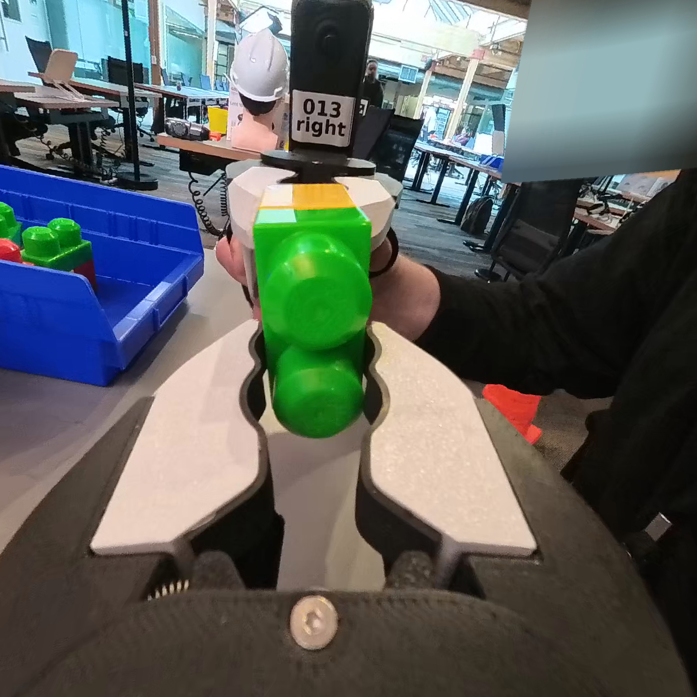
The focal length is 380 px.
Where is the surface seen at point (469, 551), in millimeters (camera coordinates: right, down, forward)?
(19, 32, 62)

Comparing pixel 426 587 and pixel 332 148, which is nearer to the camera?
pixel 426 587

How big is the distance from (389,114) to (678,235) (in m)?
1.93

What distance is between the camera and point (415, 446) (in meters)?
0.08

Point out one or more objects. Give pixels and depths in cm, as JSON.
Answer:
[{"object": "yellow block", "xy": [322, 196], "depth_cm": 11.9}, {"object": "blue bin", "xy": [9, 310], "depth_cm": 24.5}]

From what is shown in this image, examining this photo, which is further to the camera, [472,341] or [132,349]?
[472,341]

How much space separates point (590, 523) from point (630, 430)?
0.28 metres

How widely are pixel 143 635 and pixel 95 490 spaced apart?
0.101 ft

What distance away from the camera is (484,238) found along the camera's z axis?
4.57m

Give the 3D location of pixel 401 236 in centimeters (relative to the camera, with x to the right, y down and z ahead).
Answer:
(50.8, -111.0, 388.6)

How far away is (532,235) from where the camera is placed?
8.048ft

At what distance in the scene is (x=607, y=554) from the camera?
0.06 metres

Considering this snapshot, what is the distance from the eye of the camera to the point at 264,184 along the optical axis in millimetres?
175

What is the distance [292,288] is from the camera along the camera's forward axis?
0.09 meters

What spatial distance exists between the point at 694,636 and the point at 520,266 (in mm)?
2582

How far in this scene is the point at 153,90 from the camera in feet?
13.29

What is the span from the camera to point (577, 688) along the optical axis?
0.04 m

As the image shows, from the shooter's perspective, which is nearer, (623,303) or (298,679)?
(298,679)
